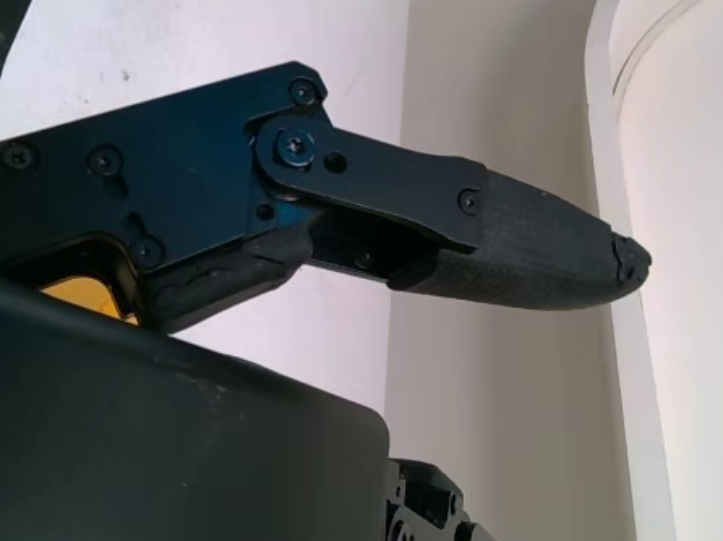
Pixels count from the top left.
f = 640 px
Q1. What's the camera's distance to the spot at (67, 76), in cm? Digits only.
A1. 26.0

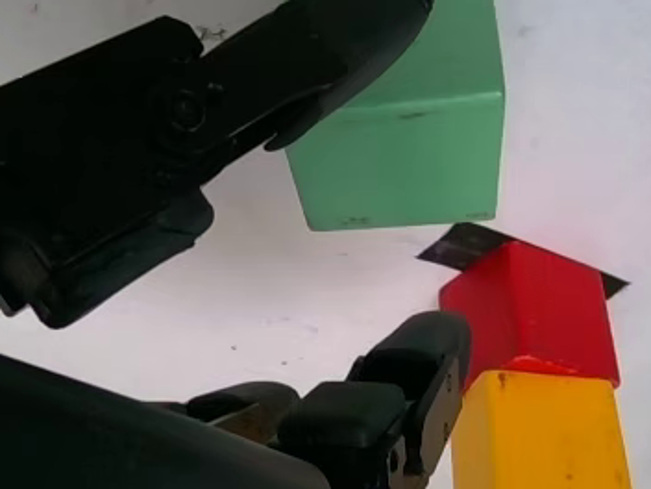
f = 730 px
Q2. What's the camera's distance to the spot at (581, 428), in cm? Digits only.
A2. 24.8

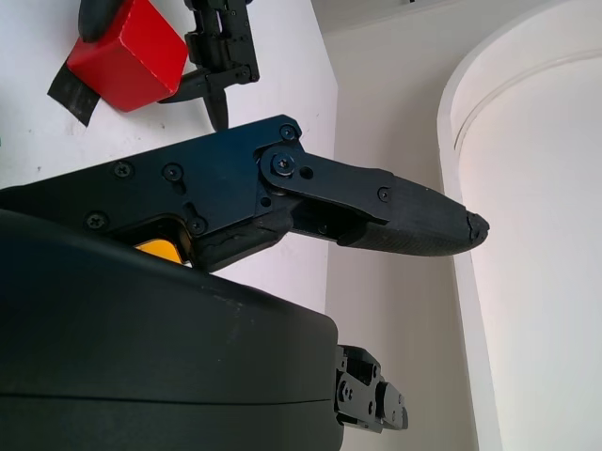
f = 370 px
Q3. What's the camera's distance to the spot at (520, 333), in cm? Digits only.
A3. 81.3

